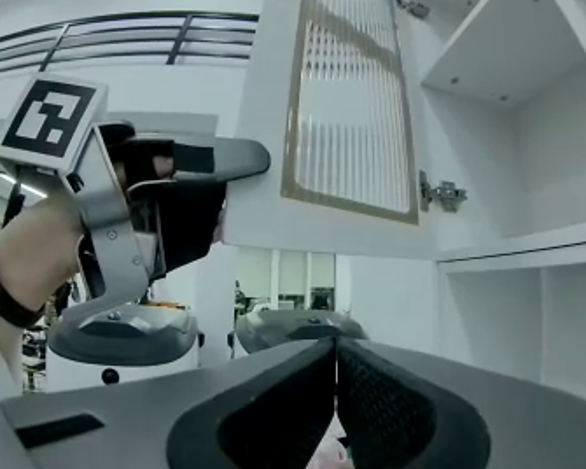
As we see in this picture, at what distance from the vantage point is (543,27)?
206 millimetres

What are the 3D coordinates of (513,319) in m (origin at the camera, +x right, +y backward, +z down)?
(0.345, -0.327, 0.145)

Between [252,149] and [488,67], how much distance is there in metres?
0.428

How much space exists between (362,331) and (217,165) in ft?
3.308

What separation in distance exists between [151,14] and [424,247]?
3.297m

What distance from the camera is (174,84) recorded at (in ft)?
6.039

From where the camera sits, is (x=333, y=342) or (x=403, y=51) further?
(x=403, y=51)

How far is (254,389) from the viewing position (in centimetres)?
7.5

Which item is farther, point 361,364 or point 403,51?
point 403,51

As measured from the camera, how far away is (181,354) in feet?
2.704

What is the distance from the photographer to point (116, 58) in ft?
6.726

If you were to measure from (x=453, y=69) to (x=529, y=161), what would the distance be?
23.6 cm

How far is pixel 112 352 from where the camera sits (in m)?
0.719

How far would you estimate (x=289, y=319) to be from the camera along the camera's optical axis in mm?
981

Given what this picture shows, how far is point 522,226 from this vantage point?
367 mm

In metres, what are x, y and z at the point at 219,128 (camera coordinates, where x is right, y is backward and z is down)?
(-0.539, -1.804, -0.742)

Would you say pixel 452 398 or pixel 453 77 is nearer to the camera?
pixel 452 398
